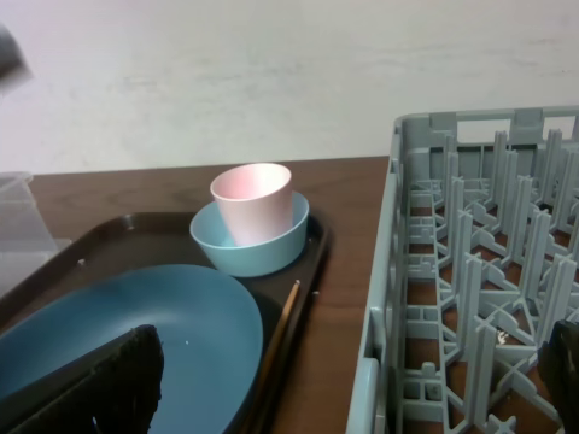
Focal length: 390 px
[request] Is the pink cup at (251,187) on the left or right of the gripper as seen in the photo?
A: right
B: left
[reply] B
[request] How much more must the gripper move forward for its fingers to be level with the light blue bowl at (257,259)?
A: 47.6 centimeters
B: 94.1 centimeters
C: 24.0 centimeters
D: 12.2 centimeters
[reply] C
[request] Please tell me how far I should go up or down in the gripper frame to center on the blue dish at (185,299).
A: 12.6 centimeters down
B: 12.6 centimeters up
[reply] A
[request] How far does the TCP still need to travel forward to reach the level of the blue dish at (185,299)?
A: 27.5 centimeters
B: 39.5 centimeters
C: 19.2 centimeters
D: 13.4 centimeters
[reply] C
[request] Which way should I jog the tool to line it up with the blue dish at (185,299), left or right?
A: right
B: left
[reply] B
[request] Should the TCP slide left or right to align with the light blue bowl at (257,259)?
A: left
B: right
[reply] A
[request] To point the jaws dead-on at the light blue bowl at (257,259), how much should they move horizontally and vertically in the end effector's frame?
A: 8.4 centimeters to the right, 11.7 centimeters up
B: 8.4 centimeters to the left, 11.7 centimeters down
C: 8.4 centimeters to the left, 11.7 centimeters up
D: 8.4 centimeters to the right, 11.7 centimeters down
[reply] B
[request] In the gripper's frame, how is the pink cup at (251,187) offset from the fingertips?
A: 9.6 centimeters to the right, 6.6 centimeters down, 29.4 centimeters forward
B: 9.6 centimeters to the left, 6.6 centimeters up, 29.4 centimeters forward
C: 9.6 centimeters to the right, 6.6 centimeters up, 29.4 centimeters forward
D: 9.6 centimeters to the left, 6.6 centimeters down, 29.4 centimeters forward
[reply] D
